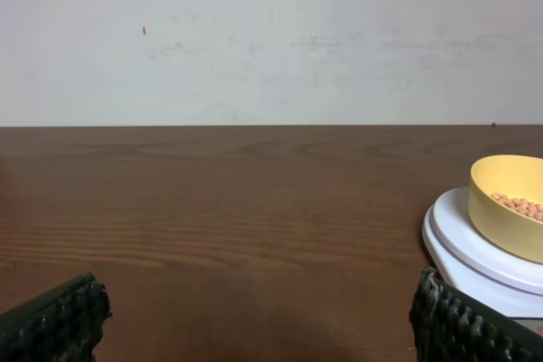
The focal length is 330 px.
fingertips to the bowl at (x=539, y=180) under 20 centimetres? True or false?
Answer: False
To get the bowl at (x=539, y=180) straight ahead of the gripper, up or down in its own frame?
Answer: Down
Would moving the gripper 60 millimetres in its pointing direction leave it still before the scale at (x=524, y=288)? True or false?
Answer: True
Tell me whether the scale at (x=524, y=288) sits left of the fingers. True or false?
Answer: False
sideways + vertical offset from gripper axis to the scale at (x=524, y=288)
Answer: 20.8 centimetres right and 11.6 centimetres down
